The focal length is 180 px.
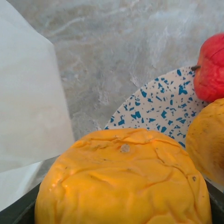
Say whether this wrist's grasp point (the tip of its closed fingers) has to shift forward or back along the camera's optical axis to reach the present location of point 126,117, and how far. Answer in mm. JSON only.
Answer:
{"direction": "forward", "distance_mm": 87}

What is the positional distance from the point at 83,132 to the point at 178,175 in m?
0.139

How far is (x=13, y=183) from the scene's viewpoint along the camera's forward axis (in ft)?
0.622

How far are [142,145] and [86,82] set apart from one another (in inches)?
6.12

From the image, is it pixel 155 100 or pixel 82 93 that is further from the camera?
pixel 82 93

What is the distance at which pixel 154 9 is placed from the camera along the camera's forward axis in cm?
24.6

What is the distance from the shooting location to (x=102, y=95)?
0.210 meters

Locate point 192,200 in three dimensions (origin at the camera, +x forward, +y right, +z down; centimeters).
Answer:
(6.4, 2.9, 3.2)

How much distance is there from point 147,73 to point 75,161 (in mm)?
159

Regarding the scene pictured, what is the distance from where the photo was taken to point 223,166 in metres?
0.087

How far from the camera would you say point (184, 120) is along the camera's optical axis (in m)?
0.172

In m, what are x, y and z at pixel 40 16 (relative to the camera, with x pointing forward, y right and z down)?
(0.295, -0.114, -0.153)

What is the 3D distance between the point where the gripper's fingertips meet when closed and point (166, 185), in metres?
0.034

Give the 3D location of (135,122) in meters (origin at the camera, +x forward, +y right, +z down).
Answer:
(0.181, 0.023, 0.010)

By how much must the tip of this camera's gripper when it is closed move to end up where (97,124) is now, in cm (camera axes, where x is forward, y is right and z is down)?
(10.2, -2.2, -2.2)

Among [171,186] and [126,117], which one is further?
[126,117]

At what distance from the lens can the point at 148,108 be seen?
18.3 cm

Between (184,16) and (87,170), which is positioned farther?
(184,16)

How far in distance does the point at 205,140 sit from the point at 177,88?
0.086 m

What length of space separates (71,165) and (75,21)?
0.256m

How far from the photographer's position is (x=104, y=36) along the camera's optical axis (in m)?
0.246

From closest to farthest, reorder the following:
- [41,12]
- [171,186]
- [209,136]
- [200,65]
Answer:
[171,186], [209,136], [200,65], [41,12]

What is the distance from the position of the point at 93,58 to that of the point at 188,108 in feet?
0.435

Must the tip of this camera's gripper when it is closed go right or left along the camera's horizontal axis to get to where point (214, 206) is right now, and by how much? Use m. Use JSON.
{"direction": "right", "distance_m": 0.029}

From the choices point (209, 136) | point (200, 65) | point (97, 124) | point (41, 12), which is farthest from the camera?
point (41, 12)

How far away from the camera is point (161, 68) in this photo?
0.677 ft

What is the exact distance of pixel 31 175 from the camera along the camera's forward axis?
0.188m
